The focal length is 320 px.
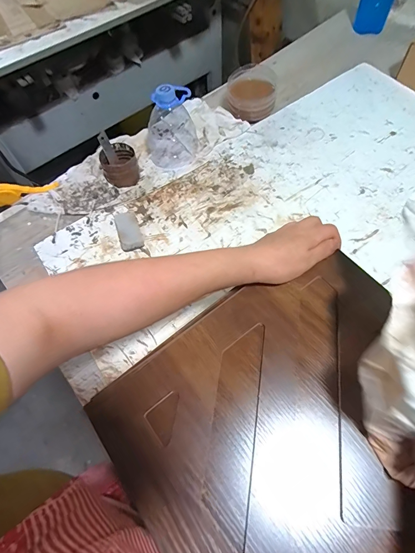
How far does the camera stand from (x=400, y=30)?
0.84m

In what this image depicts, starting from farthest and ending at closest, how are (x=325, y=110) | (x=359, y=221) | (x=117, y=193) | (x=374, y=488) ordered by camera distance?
(x=325, y=110) → (x=117, y=193) → (x=359, y=221) → (x=374, y=488)

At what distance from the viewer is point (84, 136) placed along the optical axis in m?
1.61

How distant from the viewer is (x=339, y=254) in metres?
0.38

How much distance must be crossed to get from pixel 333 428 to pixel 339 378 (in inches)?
1.93

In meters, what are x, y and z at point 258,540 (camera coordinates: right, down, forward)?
(0.042, 0.217, 0.261)

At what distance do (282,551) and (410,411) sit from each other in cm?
15.5

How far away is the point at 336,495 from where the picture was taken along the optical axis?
0.27 m

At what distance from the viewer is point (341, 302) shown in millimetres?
357

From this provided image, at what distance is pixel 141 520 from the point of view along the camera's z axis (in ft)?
0.89

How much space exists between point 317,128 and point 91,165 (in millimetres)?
471

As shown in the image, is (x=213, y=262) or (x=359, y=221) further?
(x=359, y=221)

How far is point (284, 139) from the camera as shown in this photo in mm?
651

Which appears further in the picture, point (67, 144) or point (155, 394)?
point (67, 144)

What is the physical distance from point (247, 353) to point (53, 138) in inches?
63.39

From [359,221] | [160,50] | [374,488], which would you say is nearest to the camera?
[374,488]

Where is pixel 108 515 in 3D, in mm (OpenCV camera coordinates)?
(-74, 178, 237)

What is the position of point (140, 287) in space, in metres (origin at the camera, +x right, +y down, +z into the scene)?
(-0.060, 0.010, 0.286)

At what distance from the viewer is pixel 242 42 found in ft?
4.72

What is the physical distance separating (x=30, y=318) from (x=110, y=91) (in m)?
1.62

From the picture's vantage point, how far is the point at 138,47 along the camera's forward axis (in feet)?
4.84

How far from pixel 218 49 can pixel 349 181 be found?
1538mm

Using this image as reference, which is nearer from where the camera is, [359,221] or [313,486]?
[313,486]
